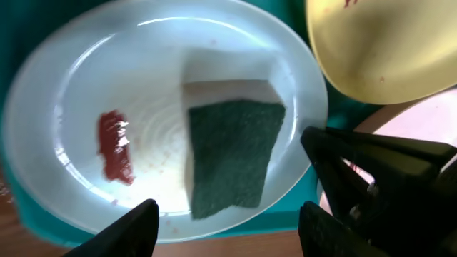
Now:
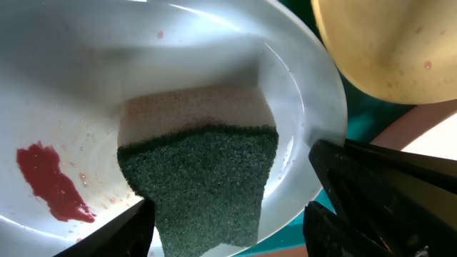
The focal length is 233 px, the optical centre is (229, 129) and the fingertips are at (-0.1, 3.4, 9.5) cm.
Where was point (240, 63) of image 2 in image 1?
[259, 66]
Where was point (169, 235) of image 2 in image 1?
[200, 186]
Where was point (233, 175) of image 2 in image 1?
[252, 138]
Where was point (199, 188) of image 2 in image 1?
[228, 147]
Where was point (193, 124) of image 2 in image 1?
[231, 97]
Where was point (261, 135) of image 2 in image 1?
[275, 107]
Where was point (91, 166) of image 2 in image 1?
[144, 133]
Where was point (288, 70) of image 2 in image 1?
[290, 73]
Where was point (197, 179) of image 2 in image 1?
[229, 139]
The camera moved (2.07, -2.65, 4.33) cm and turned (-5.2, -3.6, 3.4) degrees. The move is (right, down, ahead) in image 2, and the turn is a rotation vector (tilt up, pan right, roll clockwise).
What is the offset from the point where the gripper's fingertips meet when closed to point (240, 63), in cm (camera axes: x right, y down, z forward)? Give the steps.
Match in image 1: (259, 66)
Lens distortion: small
Without the rotation = (259, 66) rotated by (5.2, 3.6, -3.4) degrees = (271, 40)
Disparity in x = 271 - 240 = 31 px
Pixels from centre = 271 - 229 = 42 px
Depth = (focal length * move right - pixels from centre * move ahead) / disparity = (233 * 2.07 - 42 * 4.33) / 31 = (482.31 - 181.86) / 31 = 300.45 / 31 = 9.7 cm
Right of the camera = (x - centre x) * depth / focal length = (240 - 229) * 9.7 / 233 = 0.5 cm
Down from the camera = (y - centre y) * depth / focal length = (63 - 129) * 9.7 / 233 = -2.7 cm
Offset = (right, down, depth) - fingertips = (0.5, -2.7, 9.7) - (-0.1, 3.4, 9.5) = (0.6, -6.1, 0.2) cm
Is that point where the fingertips would close? no
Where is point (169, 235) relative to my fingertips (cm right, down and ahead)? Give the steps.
Match in image 1: (200, 186)
Lens distortion: small
Without the rotation = (200, 186) rotated by (5.2, 3.6, -3.4) degrees = (218, 165)
Disparity in y = 165 - 235 = -70 px
Pixels from centre = 165 - 129 = 36 px
Depth = (focal length * move down - pixels from centre * move ahead) / disparity = (233 * (-2.65) - 36 * 4.33) / (-70) = (-617.45 - 155.88) / (-70) = -773.33 / (-70) = 11.0 cm
Right of the camera = (x - centre x) * depth / focal length = (169 - 229) * 11.0 / 233 = -2.8 cm
Down from the camera = (y - centre y) * depth / focal length = (235 - 129) * 11.0 / 233 = 5.0 cm
Offset = (right, down, depth) - fingertips = (-2.8, 5.0, 11.0) - (-0.1, 3.4, 9.5) = (-2.7, 1.6, 1.5) cm
Is that point where the fingertips would close? no
